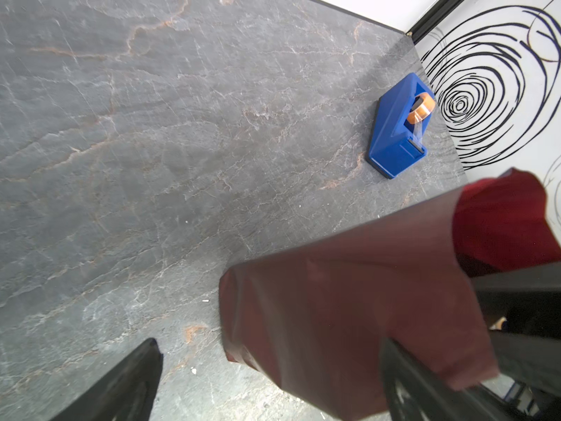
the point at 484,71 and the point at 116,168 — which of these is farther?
the point at 484,71

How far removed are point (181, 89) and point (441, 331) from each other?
29.4 cm

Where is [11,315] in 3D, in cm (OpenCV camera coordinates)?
(-18.5, 6.8, 15.2)

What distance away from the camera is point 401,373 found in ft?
0.263

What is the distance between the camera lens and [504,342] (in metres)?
0.101

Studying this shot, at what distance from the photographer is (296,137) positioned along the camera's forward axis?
1.072ft

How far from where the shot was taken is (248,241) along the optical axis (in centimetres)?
25.1

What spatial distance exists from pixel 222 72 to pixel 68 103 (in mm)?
164

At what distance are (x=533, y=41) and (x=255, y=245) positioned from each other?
68.0cm

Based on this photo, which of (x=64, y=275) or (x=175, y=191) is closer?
(x=64, y=275)

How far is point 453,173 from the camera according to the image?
0.525 metres

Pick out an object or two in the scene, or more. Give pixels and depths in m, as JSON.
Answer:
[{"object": "blue tape dispenser", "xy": [398, 127], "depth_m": 0.363}]

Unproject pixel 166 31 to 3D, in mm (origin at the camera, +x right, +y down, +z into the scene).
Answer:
(-133, -194, 269)

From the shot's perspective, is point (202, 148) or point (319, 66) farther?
point (319, 66)

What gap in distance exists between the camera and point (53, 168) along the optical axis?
0.185 metres

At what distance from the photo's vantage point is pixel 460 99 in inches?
23.66

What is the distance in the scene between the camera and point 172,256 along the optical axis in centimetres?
21.1

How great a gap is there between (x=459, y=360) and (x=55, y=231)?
0.255m
